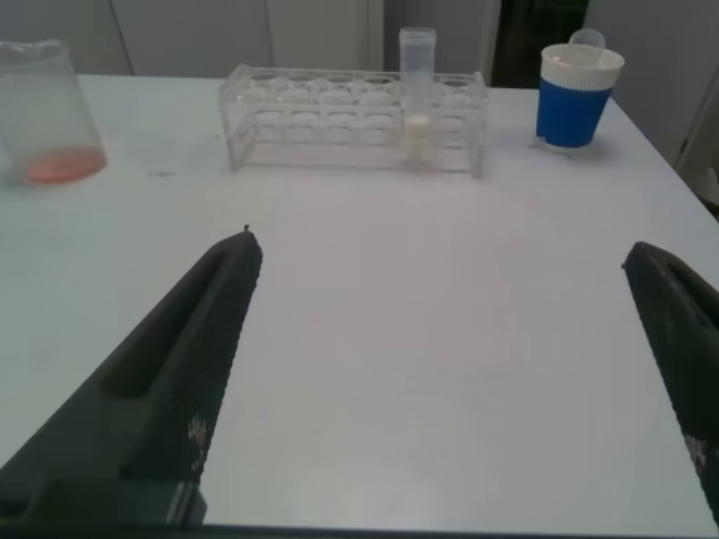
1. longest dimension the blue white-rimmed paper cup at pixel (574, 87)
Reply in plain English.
A ruler laid along the blue white-rimmed paper cup at pixel (574, 87) would read about 9.5 centimeters.
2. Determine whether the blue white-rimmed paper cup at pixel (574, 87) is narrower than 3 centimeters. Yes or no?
No.
